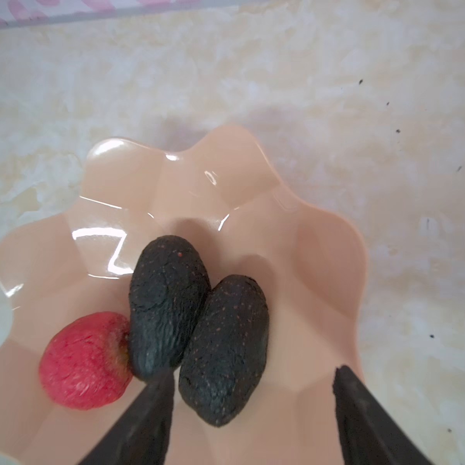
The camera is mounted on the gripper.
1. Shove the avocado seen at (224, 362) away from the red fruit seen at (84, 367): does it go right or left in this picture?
right
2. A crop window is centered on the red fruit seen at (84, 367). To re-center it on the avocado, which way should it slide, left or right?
right
